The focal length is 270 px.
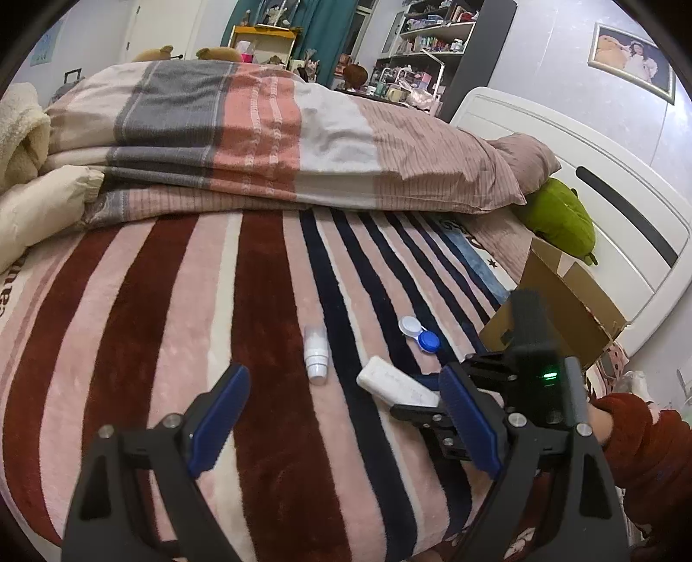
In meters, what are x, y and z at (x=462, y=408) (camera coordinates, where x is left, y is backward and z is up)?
(-0.046, -0.089, -0.045)

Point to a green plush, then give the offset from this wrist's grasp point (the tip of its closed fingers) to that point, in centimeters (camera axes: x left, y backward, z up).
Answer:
[558,220], offset (-66.6, -47.3, 25.9)

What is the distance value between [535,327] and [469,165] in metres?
0.575

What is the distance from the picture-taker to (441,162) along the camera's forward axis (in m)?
0.535

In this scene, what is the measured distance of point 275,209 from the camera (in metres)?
0.470

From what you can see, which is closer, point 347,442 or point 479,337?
point 347,442

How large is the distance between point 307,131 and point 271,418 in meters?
0.479

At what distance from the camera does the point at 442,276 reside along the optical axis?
473 mm

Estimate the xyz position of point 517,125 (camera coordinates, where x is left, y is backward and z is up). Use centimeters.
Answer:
(-82.5, -87.4, 80.0)

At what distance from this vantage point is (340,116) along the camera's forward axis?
47.2 centimetres

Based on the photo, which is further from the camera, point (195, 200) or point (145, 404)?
point (195, 200)

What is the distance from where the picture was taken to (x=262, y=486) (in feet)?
0.516

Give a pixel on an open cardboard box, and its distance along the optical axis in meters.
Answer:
[562, 303], 0.228 meters

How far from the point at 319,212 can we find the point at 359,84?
80.65 inches

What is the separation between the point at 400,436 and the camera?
227 mm

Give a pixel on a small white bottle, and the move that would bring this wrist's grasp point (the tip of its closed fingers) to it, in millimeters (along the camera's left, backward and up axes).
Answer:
(315, 355), offset (28, -120, -26)

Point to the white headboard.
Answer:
[605,207]

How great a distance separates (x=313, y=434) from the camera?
8.08 inches

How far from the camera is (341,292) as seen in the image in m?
0.355

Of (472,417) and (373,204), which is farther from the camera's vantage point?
(373,204)

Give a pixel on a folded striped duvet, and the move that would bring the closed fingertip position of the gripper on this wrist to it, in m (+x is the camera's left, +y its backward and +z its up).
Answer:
(260,129), offset (0.149, -0.259, 0.324)

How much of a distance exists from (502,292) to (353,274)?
35.1 cm
